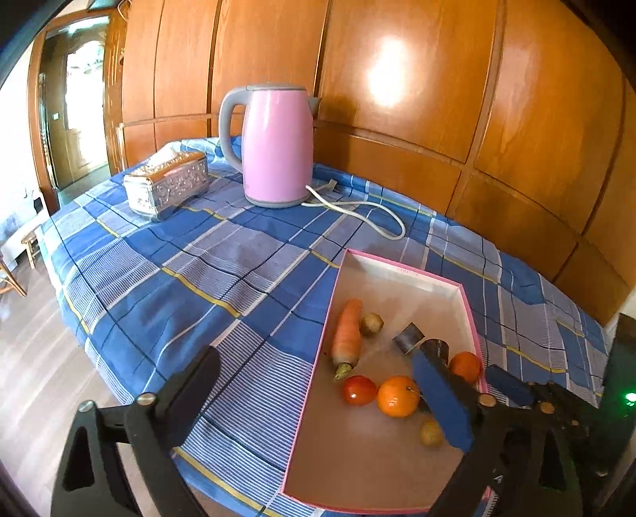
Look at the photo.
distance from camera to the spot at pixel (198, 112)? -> 0.618 meters
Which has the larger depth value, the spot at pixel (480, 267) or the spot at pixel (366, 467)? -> the spot at pixel (480, 267)
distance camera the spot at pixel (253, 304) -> 0.279 meters
